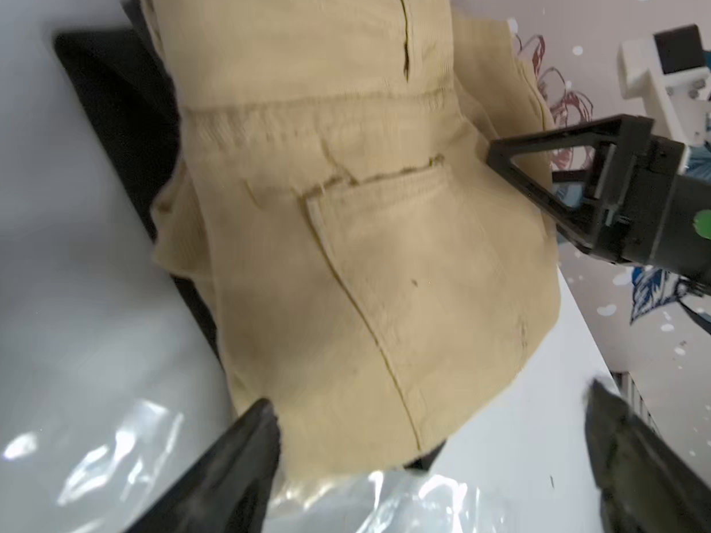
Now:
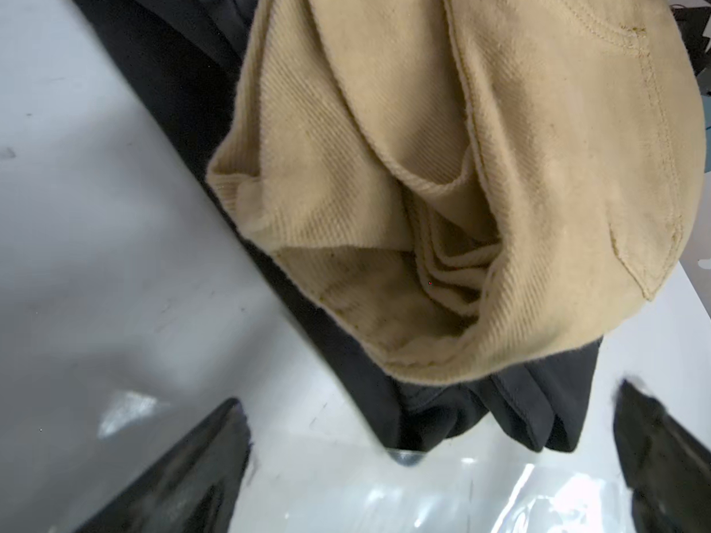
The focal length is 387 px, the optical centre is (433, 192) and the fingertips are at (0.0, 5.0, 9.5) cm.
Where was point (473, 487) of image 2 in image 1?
[349, 485]
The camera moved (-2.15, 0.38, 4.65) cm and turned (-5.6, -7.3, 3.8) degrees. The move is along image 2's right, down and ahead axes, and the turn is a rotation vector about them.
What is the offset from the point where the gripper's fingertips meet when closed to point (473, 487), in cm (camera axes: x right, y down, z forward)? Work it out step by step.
In image 1: (349, 485)
Lens distortion: small
Corrected for the turn = (349, 485) rotated by (5.6, 7.3, -3.8) degrees = (420, 428)
Shift in y = 428 - 487 = -59 px
Pixels from centre = 428 - 192 = 236 px
Depth = (focal length × move down - pixels from centre × move ahead) / shift = (387 × 0.38 - 236 × 4.65) / (-59) = (147.06 - 1097.4) / (-59) = -950.34 / (-59) = 16.1 cm
Right of the camera ≈ 1.7 cm
Down from the camera ≈ 11.5 cm
From the fingertips = (right, down, depth) - fingertips = (1.7, 11.5, 16.1) - (0.0, 5.0, 9.5) = (1.7, 6.5, 6.6) cm
Between the fingers? no
